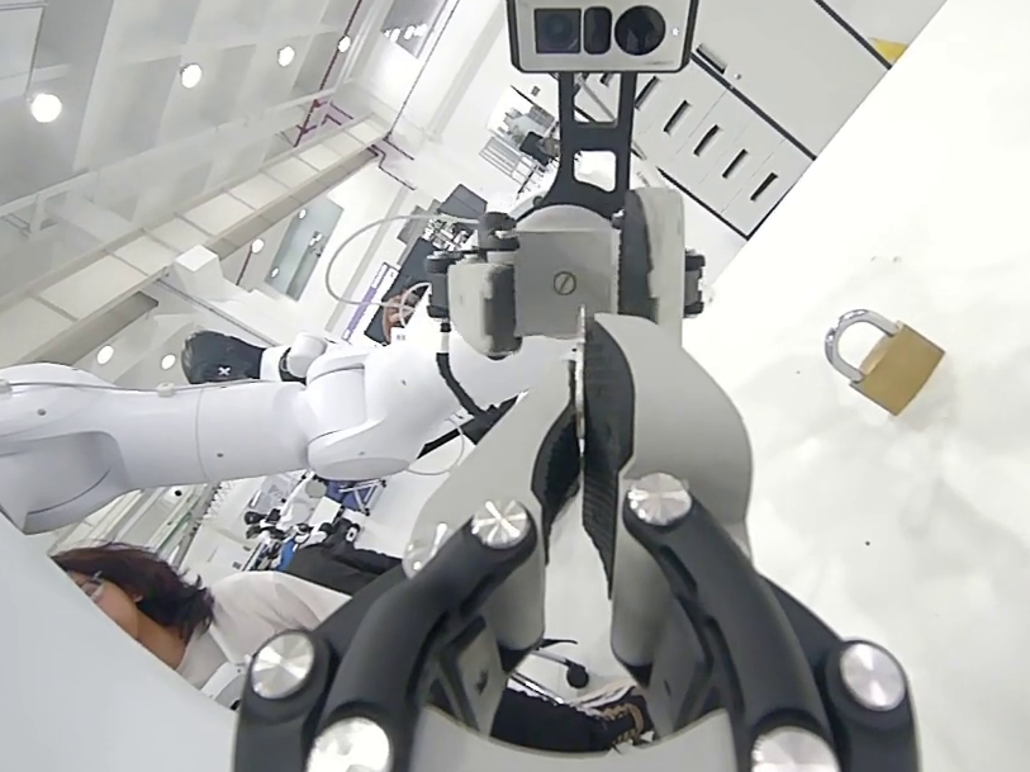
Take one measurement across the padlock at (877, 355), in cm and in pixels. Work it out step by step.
Physical size ≈ 4.1 cm
Edges: (855, 389), (899, 324)
Size in the image = sqrt((899 - 855)^2 + (389 - 324)^2) = 78 px
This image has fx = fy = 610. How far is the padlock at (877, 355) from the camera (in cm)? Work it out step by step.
Distance = focal length * physical size / size in the image = 610 * 4.1 / 78 = 32.1 cm
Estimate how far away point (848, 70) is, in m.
2.072
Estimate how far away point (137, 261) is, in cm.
473.7
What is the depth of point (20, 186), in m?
3.834
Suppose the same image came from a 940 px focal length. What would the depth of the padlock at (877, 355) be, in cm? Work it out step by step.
Distance = focal length * physical size / size in the image = 940 * 4.1 / 78 = 49.4 cm
